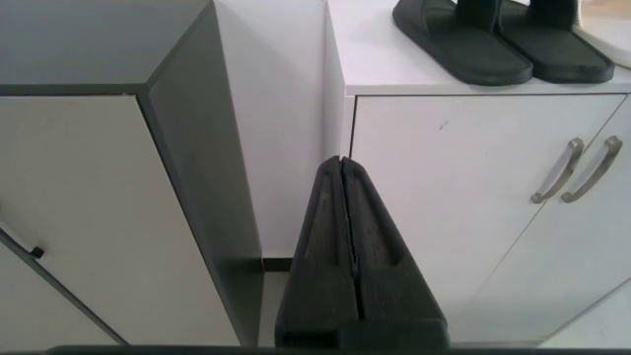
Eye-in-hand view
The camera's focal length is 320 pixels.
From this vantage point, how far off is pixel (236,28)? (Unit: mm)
Approximately 546 mm.

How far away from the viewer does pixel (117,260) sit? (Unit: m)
Somewhere near 0.496 m.

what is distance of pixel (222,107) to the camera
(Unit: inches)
Estimated at 22.4 in.

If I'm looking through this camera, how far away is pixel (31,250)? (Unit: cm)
I'd estimate 45.5 cm.

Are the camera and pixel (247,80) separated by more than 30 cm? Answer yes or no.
yes

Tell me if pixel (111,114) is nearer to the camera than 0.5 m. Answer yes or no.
yes

